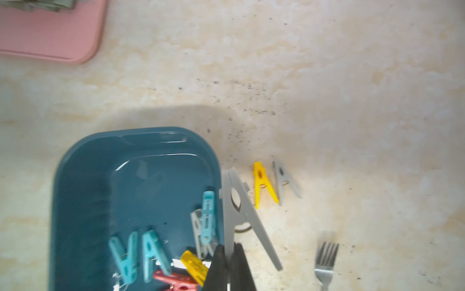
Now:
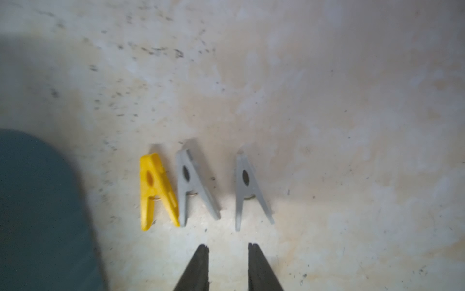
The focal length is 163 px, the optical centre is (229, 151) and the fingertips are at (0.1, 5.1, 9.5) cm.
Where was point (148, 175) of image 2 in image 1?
[259, 172]
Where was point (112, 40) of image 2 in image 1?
[241, 107]
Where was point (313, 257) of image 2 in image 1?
[357, 231]
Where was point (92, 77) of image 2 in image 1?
[228, 123]
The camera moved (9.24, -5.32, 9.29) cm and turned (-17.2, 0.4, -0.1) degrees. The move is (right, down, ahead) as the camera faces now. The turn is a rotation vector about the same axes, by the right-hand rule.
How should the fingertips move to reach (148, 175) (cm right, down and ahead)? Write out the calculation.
Match in image 1: (259, 172)
Lens distortion: small
Corrected for the turn = (259, 172) rotated by (17.2, -0.4, 0.1) degrees = (258, 123)
Disparity in x = 258 − 148 = 110 px
Pixels from centre = 258 − 229 = 29 px
Depth = (focal length × move right − pixels from centre × move ahead) / disparity = (163 × 9.24 − 29 × 9.29) / 110 = (1506.12 − 269.41) / 110 = 1236.71 / 110 = 11.2 cm
Right of the camera ≈ -5.6 cm
Down from the camera ≈ 1.5 cm
From the fingertips = (right, down, depth) − fingertips = (-5.6, 1.5, 11.2) − (0.1, 5.1, 9.5) = (-5.7, -3.6, 1.7) cm
Between the fingers? no
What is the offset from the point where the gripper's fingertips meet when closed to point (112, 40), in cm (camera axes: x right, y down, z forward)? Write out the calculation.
Match in image 1: (241, 107)
Lens distortion: small
Corrected for the turn = (241, 107) rotated by (17.2, -0.4, 0.1) degrees = (242, 48)
Disparity in x = 242 − 112 = 130 px
Pixels from centre = 242 − 229 = 13 px
Depth = (focal length × move right − pixels from centre × move ahead) / disparity = (163 × 9.24 − 13 × 9.29) / 130 = (1506.12 − 120.77) / 130 = 1385.35 / 130 = 10.7 cm
Right of the camera ≈ -7.7 cm
Down from the camera ≈ -6.8 cm
From the fingertips = (right, down, depth) − fingertips = (-7.7, -6.8, 10.7) − (0.1, 5.1, 9.5) = (-7.8, -11.9, 1.2) cm
Between the fingers? no
